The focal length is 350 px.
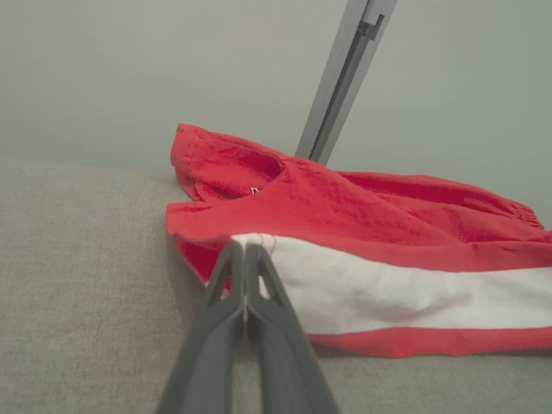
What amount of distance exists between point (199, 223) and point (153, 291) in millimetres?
46

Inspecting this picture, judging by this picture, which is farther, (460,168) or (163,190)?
(460,168)

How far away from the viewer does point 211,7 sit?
45.5cm

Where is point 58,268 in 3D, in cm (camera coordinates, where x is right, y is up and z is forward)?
(-10.7, -3.0, 16.0)

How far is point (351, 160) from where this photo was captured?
2.152ft

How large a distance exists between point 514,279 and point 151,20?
47.4 cm

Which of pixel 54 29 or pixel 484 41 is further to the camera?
pixel 484 41

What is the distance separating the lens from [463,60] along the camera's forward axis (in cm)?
58.7

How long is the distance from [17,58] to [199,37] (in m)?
0.234

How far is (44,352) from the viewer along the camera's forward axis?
0.409 ft

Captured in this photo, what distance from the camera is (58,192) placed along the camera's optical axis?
0.700 feet

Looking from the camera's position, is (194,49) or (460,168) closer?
(194,49)

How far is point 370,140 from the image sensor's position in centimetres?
63.9

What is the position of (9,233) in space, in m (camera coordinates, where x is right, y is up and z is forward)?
(-0.140, -0.014, 0.170)

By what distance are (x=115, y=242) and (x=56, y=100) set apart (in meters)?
0.386

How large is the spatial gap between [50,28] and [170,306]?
43.6 centimetres

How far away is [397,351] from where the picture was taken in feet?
0.589

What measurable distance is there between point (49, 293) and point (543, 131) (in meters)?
0.860

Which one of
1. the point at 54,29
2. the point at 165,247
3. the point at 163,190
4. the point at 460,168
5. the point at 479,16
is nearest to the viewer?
the point at 165,247

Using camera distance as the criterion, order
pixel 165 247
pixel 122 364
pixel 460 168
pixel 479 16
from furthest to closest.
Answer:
pixel 460 168
pixel 479 16
pixel 165 247
pixel 122 364

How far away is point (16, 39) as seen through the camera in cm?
41.2

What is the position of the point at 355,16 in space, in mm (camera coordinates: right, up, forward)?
(112, 269, 516)

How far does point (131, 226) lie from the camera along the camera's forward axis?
0.204 metres
